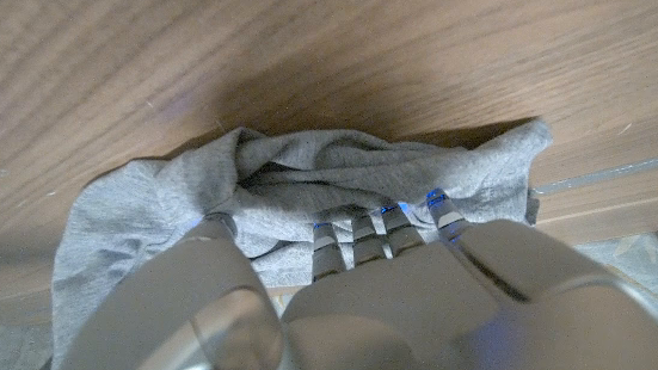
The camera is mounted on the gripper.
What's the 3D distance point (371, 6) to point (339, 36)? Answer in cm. 1.3
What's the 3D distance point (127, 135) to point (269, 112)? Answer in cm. 6.8
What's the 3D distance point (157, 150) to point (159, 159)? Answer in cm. 0.5
